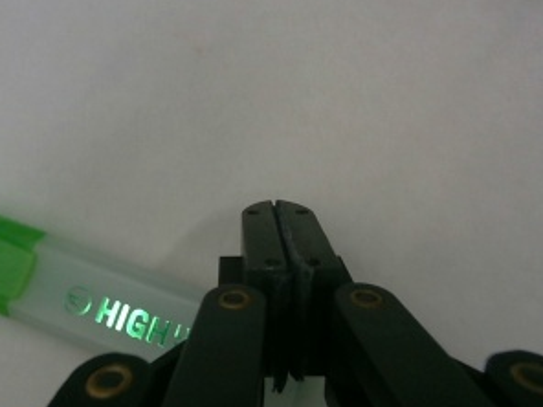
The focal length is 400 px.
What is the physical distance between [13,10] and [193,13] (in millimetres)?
72

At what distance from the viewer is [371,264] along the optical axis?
130mm

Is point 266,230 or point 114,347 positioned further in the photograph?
point 114,347

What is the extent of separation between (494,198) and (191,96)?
10.9 centimetres

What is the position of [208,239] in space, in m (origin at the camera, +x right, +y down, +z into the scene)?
(-0.021, 0.012, 0.130)

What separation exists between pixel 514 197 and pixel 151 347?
12.4 cm

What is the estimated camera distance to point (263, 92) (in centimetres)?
14.4

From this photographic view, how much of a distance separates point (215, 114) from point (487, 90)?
97mm

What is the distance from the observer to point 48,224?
129 millimetres

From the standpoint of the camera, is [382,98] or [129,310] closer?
[129,310]

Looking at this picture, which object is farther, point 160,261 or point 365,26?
point 365,26

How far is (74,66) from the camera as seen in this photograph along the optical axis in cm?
14.5

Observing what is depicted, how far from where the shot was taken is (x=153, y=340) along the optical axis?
10.6 cm

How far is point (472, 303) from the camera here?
0.13 meters

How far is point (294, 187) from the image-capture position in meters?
0.14

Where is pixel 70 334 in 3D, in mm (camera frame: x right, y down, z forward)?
(-63, 41, 120)

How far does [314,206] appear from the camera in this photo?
0.13m

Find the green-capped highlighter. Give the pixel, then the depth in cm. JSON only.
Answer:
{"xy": [37, 281], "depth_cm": 12.2}
